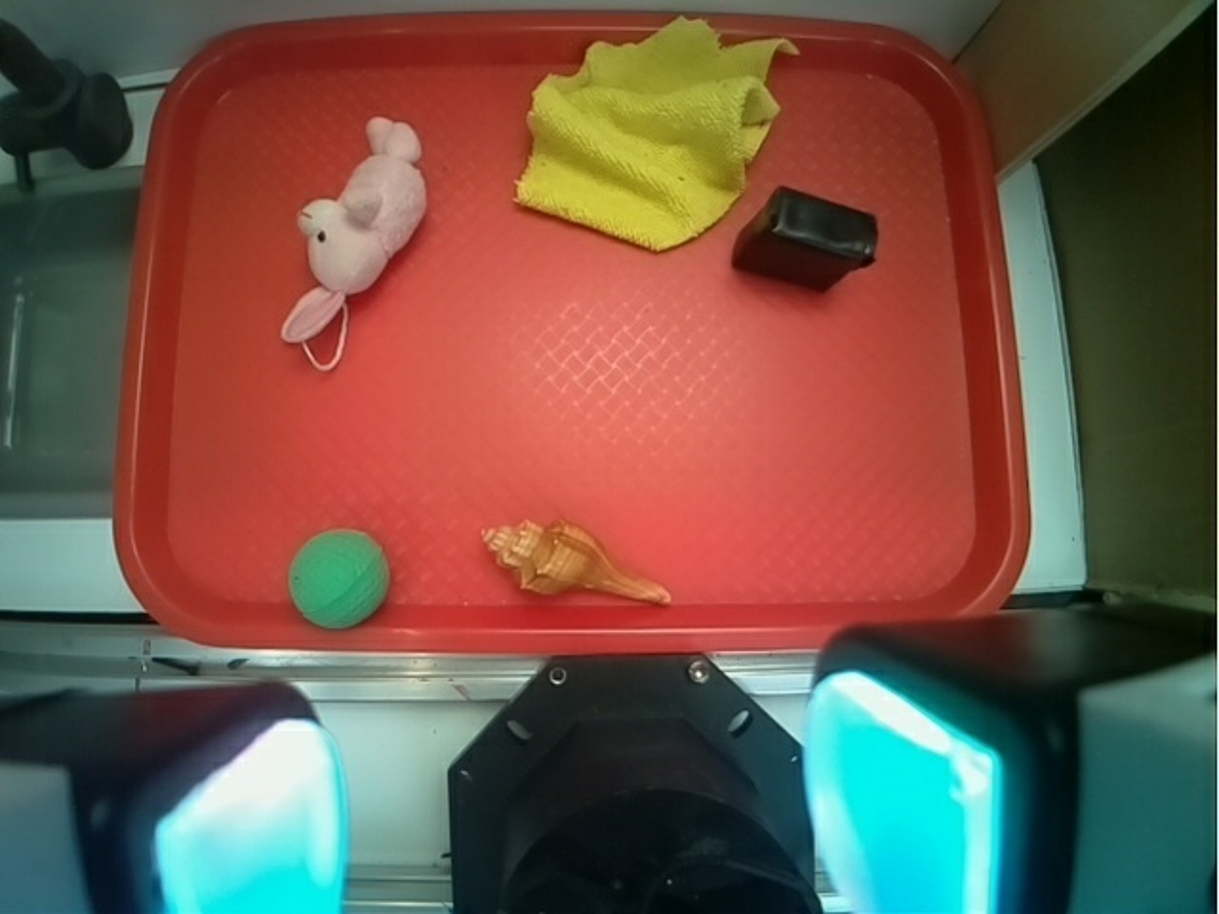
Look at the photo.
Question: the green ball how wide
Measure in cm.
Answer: 4 centimetres

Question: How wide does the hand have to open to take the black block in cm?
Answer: 6 centimetres

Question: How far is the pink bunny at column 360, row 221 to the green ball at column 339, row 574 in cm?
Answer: 15 centimetres

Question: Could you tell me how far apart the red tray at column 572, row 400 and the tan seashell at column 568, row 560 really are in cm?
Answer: 8 centimetres

